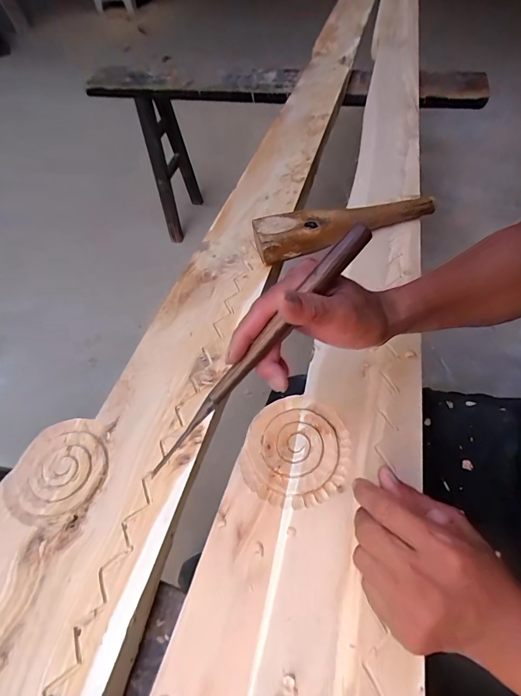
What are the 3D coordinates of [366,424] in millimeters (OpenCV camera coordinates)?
(116, 84, 406)

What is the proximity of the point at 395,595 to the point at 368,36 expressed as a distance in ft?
4.62

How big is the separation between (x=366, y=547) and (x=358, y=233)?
0.23 meters

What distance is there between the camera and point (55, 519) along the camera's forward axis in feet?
1.23

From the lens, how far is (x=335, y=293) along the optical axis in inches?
11.09

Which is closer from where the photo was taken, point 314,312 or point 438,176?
point 314,312

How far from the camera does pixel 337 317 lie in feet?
0.88

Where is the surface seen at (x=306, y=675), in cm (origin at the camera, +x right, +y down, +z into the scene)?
(3.7, 26.0, 29.5)

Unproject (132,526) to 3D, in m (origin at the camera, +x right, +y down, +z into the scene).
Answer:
(-0.126, 0.176, 0.365)

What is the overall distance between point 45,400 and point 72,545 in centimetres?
106.6

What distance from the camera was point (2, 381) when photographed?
124.8cm

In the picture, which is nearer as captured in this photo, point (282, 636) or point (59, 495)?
point (282, 636)

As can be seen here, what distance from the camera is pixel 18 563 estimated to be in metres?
0.35

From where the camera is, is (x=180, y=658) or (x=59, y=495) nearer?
(x=180, y=658)

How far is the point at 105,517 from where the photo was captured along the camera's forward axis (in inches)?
14.63

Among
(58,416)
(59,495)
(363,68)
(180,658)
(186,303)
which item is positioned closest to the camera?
(180,658)

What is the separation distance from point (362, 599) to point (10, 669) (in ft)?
0.99

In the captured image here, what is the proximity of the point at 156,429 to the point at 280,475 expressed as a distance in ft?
0.49

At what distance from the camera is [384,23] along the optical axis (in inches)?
43.36

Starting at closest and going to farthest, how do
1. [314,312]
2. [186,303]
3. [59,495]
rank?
[314,312] → [59,495] → [186,303]

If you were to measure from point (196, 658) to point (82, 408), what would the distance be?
3.818ft

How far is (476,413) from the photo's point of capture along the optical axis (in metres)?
0.48

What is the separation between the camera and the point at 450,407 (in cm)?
50.3
